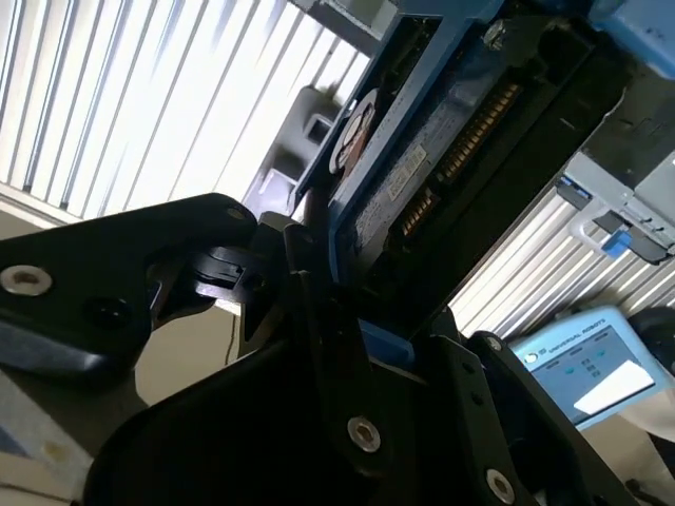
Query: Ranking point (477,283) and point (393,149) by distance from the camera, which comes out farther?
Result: point (477,283)
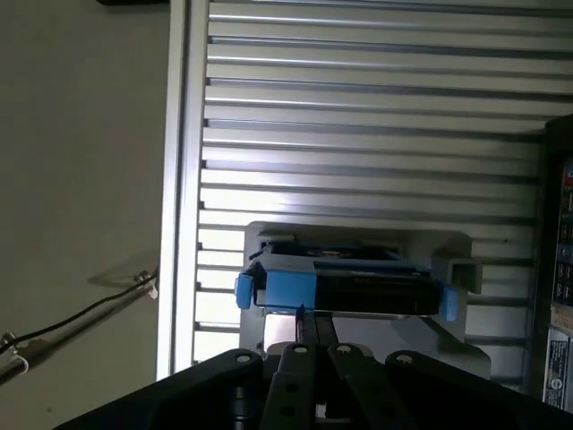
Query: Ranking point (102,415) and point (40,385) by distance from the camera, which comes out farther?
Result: point (40,385)
